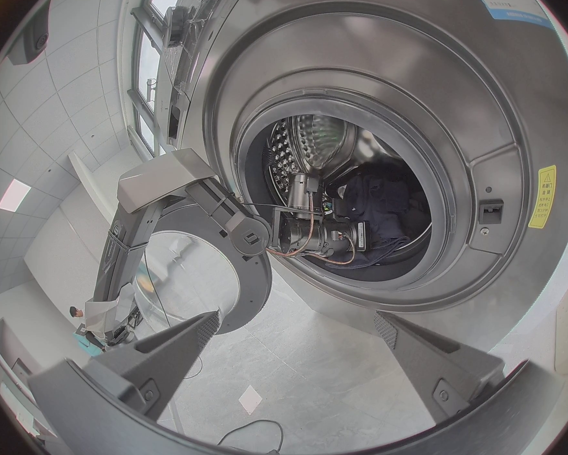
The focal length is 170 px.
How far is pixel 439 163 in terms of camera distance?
0.090 m

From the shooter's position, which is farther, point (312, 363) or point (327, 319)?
point (327, 319)

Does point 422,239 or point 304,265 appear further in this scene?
point 304,265

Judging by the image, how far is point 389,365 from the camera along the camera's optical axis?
1.076 feet

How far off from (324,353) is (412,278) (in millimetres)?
469

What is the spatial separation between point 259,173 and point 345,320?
50.8cm

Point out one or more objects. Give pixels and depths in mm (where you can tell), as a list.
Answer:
- garment (383, 203)
- door (188, 285): 386 mm

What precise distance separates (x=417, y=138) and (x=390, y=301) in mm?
271

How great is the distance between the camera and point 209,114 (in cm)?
20.4

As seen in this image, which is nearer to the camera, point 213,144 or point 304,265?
point 213,144

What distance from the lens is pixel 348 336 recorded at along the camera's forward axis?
1.569 ft

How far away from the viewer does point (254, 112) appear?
0.163 metres

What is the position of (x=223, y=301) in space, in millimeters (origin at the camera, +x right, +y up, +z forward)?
(-166, -198, 417)

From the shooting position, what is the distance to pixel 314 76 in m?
0.106

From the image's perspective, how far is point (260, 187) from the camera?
313 mm

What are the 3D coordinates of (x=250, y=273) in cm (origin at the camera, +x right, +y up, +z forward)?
(-8.2, -11.0, 39.2)

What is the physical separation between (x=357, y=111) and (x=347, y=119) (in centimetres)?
1.2

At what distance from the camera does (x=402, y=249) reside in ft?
0.784
